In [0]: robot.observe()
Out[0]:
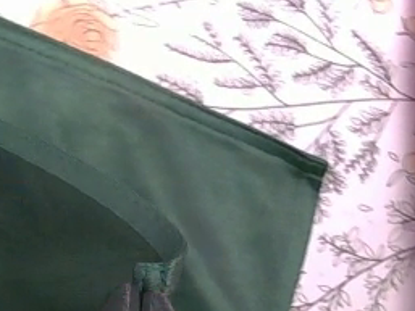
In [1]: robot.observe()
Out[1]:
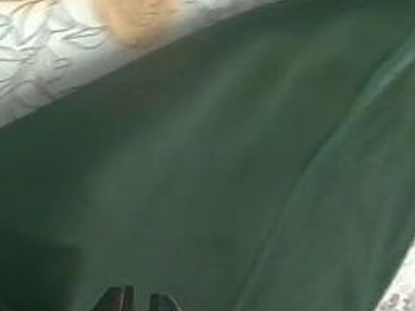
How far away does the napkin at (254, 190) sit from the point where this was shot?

224 millimeters

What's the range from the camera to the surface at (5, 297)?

152 millimeters

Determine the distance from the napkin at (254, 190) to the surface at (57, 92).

92 millimeters

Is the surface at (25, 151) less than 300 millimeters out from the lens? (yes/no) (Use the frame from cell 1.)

yes

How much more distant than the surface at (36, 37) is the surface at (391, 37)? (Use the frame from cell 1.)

104 millimeters

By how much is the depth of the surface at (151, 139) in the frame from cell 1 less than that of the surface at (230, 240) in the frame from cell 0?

65 millimeters

